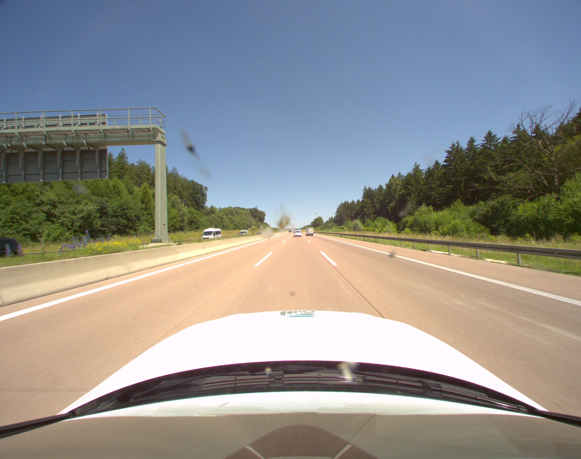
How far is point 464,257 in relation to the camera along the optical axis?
10.9 m

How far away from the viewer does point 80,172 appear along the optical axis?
13.4 metres

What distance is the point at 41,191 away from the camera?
3332cm

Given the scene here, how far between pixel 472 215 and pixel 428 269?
1858 inches

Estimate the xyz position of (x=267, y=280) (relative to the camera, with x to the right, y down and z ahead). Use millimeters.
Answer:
(-812, 1553, 6496)

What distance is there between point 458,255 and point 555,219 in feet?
82.0

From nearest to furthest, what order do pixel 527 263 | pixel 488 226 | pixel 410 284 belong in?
pixel 410 284
pixel 527 263
pixel 488 226

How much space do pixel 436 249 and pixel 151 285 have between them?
1707cm

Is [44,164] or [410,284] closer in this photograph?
[410,284]

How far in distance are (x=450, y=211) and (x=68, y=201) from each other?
70512mm

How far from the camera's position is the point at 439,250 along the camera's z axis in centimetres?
1517

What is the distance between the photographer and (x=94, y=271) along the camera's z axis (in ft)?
23.1

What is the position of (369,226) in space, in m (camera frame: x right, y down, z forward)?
(25.38, -0.55, 73.29)

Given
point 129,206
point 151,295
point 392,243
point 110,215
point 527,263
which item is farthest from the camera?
point 129,206

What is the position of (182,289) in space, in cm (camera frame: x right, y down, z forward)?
(-304, 164, 588)

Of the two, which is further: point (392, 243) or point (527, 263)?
point (392, 243)

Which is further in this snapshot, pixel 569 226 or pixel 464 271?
pixel 569 226

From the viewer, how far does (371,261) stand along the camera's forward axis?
1003 centimetres

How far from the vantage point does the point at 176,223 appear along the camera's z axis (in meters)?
63.2

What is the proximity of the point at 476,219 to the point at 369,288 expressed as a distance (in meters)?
44.1

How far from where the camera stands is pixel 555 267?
8.15 meters

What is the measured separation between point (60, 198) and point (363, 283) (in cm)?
4853

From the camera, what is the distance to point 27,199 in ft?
103
